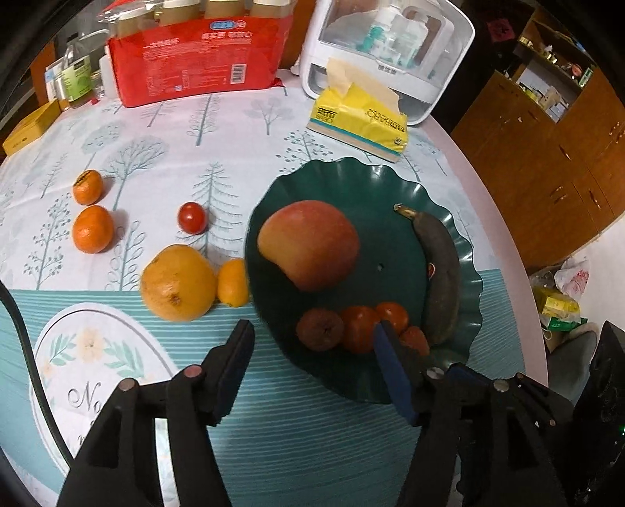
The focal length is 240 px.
1. If y increases upward from the bottom of the image, is the y of the dark brown wrinkled fruit seen at [320, 326] minus the y of the yellow tissue pack positive or negative?
Negative.
2. Is a small cleared corner of the counter enough for the dark brown wrinkled fruit seen at [320, 326] if it's enough for the yellow tissue pack?
Yes.
3. Would it be wrong to call the yellow tissue pack the larger one compared with the dark brown wrinkled fruit seen at [320, 326]?
No.
4. If a radar at the camera scanned the scene, which of the dark brown wrinkled fruit seen at [320, 326] or the yellow tissue pack would give the longer echo delay?
The yellow tissue pack.
